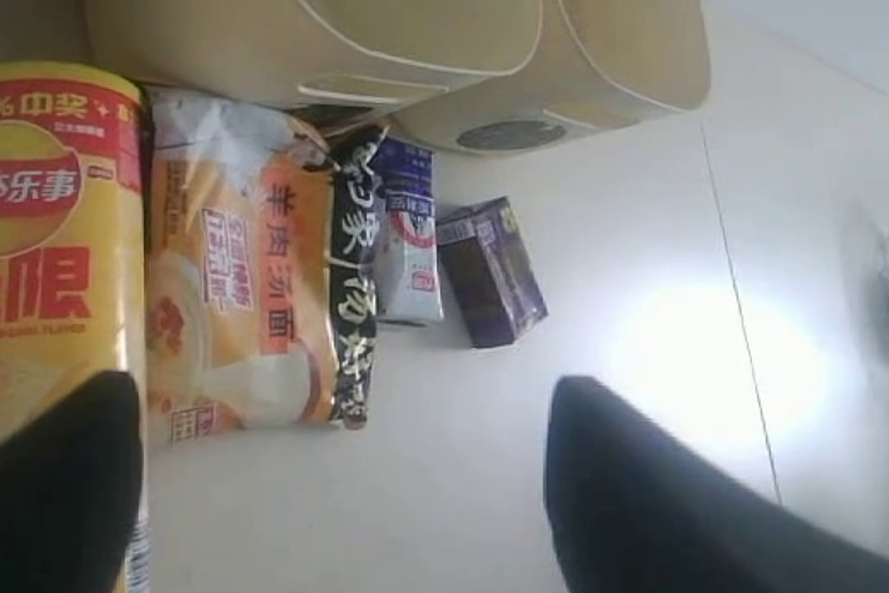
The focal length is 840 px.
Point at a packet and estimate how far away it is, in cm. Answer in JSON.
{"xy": [262, 230], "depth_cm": 38.0}
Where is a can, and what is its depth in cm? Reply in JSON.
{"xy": [50, 256], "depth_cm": 29.7}
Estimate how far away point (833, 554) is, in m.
0.076
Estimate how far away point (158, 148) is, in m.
0.348
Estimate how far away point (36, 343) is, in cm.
29.0
